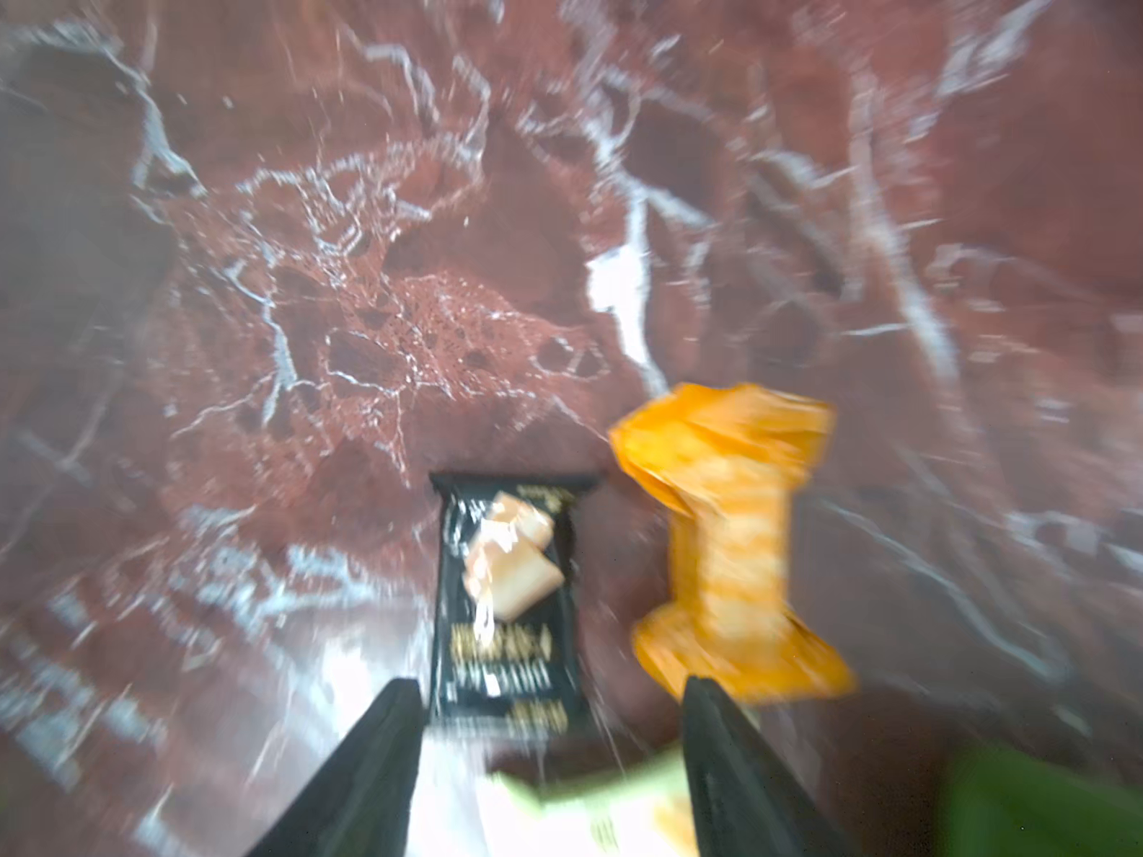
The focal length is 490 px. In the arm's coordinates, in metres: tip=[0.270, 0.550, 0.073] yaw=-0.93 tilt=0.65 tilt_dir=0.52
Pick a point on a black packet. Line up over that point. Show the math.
Black packet: at (508, 590)
Going straight down, the gripper lands at: (537, 643)
Error right in the image ≈ -0.009 m
Error up in the image ≈ 0.014 m
Image right, in the arm's axes = (cos(yaw), sin(yaw)) = (cos(-0.93), sin(-0.93)) = (0.598, -0.802)
Image up, in the arm's axes = (-sin(yaw), cos(yaw)) = (0.802, 0.598)
Move = error right × image right + error up × image up = -0.009 × (0.598, -0.802) + 0.014 × (0.802, 0.598) = (0.006, 0.016) m
New position = tip + move = (0.270, 0.550) + (0.006, 0.016) = (0.276, 0.566) m
Distance to move = √(0.006² + 0.016²) = 0.017 m
Already lined up (within 0.02 m)? 0.017 < 0.02, so yes
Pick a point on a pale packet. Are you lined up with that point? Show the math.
Pale packet: at (589, 804)
Going straight down, the gripper lands at: (537, 643)
Error right in the image ≈ 0.015 m
Error up in the image ≈ -0.040 m
Image right, in the arm's axes = (cos(yaw), sin(yaw)) = (cos(-0.93), sin(-0.93)) = (0.598, -0.802)
Image up, in the arm's axes = (-sin(yaw), cos(yaw)) = (0.802, 0.598)
Move = error right × image right + error up × image up = 0.015 × (0.598, -0.802) + (-0.040) × (0.802, 0.598) = (-0.023, -0.036) m
New position = tip + move = (0.270, 0.550) + (-0.023, -0.036) = (0.247, 0.514) m
Distance to move = √((-0.023)² + (-0.036)²) = 0.043 m
Lined up (within 0.02 m)? 0.043 ≥ 0.02, so no
